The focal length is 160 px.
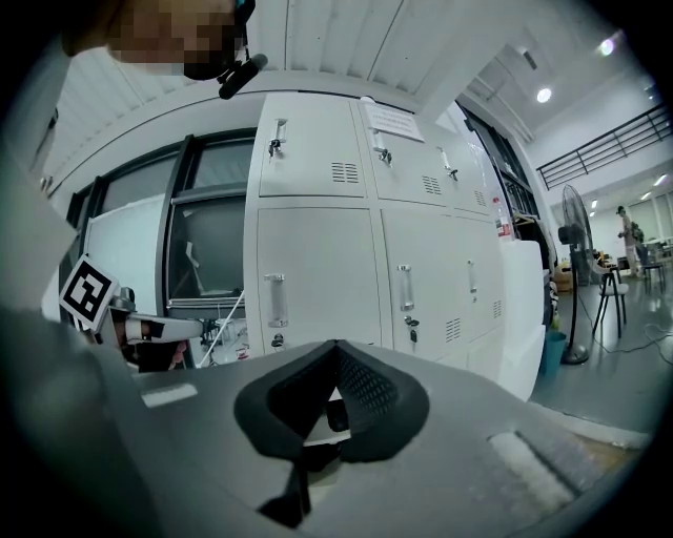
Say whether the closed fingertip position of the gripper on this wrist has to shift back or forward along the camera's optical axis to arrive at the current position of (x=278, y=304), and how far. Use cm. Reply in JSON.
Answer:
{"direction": "forward", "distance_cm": 19.6}

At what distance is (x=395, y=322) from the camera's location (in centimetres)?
34.2

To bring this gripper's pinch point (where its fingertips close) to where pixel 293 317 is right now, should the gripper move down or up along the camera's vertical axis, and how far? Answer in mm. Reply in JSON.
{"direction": "down", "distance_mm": 51}

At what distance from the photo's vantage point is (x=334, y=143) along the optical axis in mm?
371

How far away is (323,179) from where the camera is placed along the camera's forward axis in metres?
0.35

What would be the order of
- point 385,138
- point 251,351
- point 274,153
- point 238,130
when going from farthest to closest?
point 238,130 → point 385,138 → point 274,153 → point 251,351

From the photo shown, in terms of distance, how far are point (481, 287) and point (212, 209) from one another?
5.373ft

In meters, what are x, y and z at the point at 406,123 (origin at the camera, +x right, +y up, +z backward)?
(0.257, 0.528, -0.446)

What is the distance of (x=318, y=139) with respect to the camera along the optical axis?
36.3cm

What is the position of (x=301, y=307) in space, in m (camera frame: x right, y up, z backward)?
(-0.072, -0.083, -0.311)

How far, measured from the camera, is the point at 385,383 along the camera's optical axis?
2.37 inches

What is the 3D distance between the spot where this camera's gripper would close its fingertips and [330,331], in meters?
0.23

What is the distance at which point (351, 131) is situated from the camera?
38.8 centimetres

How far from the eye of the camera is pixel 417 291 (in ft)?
1.20

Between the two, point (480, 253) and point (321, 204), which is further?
point (480, 253)

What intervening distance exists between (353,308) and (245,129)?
1683 millimetres

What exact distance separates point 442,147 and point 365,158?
15.21 inches

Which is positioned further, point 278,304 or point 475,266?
point 475,266

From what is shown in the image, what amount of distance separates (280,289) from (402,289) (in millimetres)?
270

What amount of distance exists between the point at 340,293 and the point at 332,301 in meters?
0.02

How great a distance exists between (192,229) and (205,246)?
7.18 inches

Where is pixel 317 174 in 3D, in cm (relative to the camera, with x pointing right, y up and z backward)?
(-4.8, 21.7, -35.0)

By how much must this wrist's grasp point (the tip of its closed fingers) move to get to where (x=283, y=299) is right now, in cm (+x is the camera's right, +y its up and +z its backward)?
(-10.0, -1.5, -19.9)

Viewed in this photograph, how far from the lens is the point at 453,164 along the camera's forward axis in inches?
18.63

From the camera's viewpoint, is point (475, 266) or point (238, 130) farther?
point (238, 130)

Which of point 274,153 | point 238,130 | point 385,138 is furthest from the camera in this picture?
point 238,130

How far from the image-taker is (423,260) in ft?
1.25
